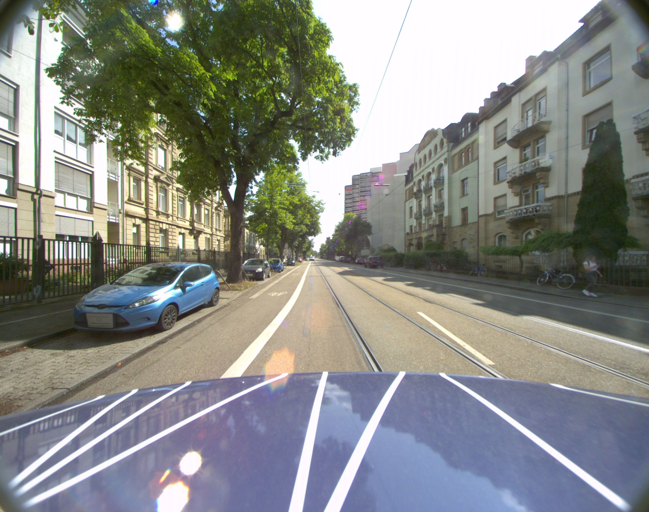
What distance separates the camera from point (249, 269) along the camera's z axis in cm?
1495

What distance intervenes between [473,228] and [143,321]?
29.4m

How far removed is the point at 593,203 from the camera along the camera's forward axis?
33.0 ft

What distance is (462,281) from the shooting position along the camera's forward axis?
586 inches

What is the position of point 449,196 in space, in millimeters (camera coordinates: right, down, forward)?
(15835, -7908, 29276)

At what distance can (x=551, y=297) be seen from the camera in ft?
31.6

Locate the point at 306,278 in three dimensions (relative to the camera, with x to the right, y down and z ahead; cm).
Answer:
(-151, 152, 1753)

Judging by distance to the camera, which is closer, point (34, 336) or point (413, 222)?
point (34, 336)

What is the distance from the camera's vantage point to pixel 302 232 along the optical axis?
49534 millimetres

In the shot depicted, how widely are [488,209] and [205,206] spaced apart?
32975mm

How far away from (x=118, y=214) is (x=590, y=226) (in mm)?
27501

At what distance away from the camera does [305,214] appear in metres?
27.2

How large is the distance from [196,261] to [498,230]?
26.8 metres

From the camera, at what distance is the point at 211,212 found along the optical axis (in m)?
31.5

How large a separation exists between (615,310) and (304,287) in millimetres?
11543

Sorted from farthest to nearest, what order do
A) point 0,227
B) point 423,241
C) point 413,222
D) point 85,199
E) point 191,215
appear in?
point 413,222
point 423,241
point 191,215
point 85,199
point 0,227

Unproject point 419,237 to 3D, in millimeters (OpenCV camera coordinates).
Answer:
(13997, -3223, 34234)

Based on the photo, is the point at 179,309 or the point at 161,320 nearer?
the point at 161,320

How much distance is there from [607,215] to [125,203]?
28105mm

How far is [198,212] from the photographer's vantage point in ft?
91.8

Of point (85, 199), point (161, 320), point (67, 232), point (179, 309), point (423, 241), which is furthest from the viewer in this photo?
point (423, 241)

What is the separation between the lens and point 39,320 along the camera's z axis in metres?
5.66

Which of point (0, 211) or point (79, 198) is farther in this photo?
point (79, 198)
